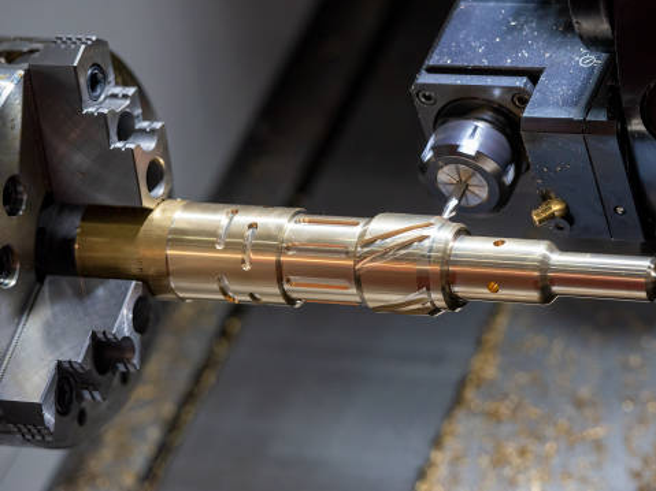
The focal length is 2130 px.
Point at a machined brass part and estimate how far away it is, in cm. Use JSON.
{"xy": [338, 257], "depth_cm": 100.0}
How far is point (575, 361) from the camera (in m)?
1.33
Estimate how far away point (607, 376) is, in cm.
131.8
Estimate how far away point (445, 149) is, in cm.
105.5
